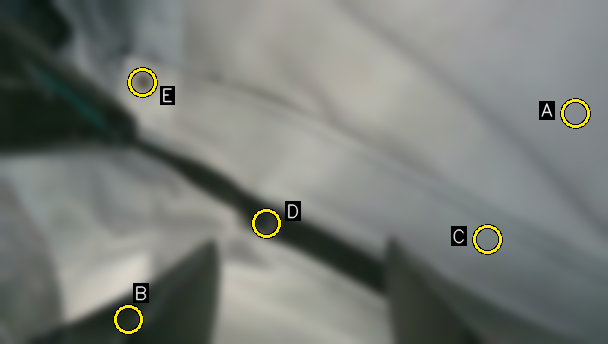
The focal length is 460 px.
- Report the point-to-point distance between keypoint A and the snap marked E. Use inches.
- roughly 10.6 inches
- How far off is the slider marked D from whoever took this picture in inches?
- 8.8 inches or so.
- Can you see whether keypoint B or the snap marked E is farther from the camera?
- The snap marked E lies farther out.
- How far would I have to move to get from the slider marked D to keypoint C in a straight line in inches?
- 4.0 inches or so.
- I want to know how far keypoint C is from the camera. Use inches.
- Close to 7.6 inches.
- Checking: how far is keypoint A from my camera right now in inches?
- I'd say 8.3 inches.
